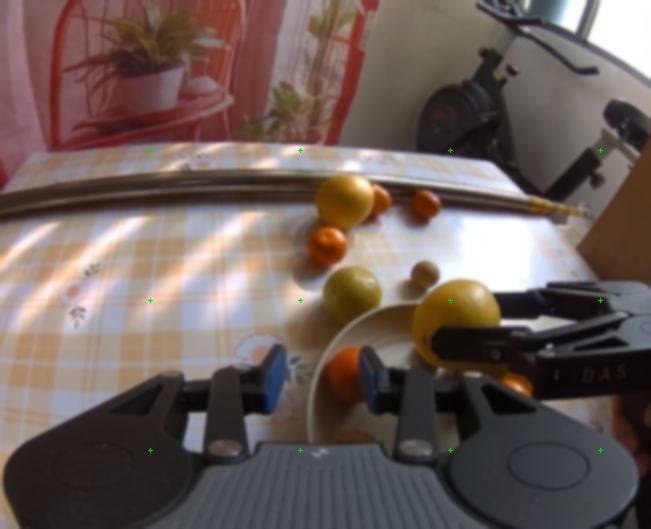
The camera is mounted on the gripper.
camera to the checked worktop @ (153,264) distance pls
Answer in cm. Approx. 25.8 cm
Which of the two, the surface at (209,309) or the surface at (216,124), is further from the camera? The surface at (216,124)
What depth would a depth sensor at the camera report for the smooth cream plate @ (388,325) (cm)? Approx. 24.7 cm
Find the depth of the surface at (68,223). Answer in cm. Approx. 26.5 cm
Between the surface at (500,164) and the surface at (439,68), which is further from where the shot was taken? The surface at (439,68)
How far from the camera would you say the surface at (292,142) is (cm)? Approx. 92.5 cm
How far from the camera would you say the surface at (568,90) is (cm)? Approx. 87.8 cm
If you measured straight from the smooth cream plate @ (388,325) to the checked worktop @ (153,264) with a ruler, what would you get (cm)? Approx. 20.5 cm
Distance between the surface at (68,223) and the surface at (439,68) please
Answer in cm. Approx. 158.5 cm
